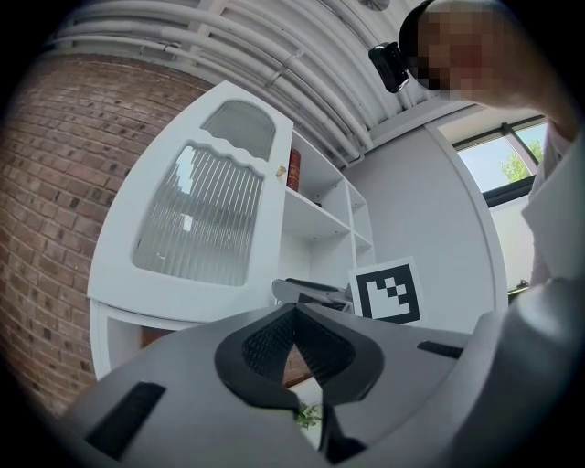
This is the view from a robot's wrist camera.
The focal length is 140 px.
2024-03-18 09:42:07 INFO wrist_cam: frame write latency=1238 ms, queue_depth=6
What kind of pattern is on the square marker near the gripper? It has a blocky black-and-white pattern, like a fiducial tag, with a white border.
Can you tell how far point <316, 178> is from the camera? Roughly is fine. 71 centimeters.
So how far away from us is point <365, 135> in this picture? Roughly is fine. 94 centimeters.
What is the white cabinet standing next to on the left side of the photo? The white cabinet is next to a brick wall.
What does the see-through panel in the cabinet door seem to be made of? It seems to be made of ribbed glass.
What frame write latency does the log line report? The log line reports a frame write latency of 1238 ms.
